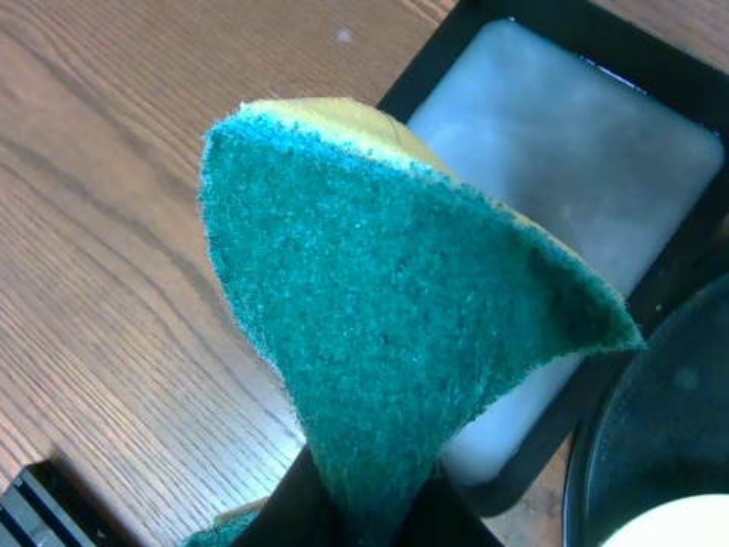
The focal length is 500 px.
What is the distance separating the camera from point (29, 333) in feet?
1.125

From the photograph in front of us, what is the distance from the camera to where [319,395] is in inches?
2.69

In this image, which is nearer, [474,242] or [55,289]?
[474,242]

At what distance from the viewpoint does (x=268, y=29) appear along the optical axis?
1.163 feet

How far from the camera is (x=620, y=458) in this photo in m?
0.267

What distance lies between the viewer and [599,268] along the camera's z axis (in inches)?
11.29

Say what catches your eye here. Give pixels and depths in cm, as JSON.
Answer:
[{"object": "green scouring sponge", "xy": [380, 289], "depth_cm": 6.3}]

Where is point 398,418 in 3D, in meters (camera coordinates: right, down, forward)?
(0.005, 0.020, 0.066)

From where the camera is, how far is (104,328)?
0.334 meters

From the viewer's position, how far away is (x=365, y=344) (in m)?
0.065

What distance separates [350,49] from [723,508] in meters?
0.347

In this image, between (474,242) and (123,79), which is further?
(123,79)

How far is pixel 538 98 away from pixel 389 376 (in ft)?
0.963

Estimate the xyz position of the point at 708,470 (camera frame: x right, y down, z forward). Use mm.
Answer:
(185, 106, 261)

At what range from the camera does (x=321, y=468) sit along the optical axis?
7.1 centimetres

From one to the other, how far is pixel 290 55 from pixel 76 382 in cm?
26.8

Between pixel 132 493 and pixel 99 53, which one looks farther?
pixel 99 53

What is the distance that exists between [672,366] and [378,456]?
26.7 centimetres
